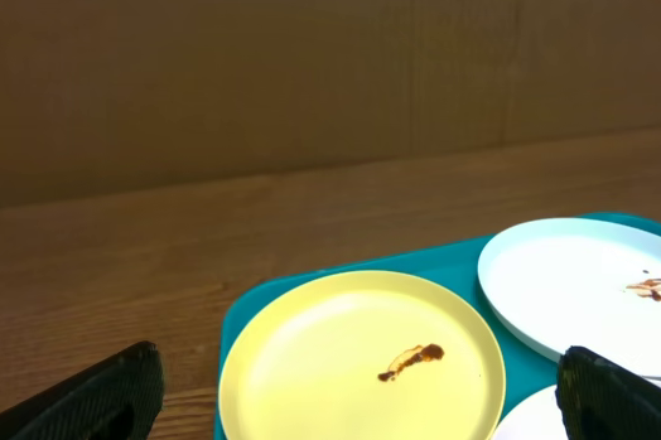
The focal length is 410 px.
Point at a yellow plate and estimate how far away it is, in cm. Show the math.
Pixel: (304, 395)
Edge pixels: (227, 358), (501, 358)
Span in pixels = 501 - 227 = 274 px
Actual span: about 18.6 cm
Distance = focal length * actual span / span in pixels = 410 * 18.6 / 274 = 27.8 cm
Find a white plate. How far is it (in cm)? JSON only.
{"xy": [559, 264], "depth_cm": 37.2}
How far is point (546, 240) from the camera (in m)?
0.40
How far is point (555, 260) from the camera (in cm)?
37.6
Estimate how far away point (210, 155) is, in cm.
59.8
